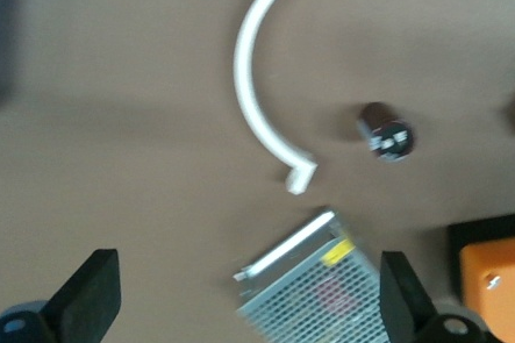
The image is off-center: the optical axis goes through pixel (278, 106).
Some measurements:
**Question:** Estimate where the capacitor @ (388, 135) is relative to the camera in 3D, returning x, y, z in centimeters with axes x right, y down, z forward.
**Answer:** (7.3, 1.9, 29.5)

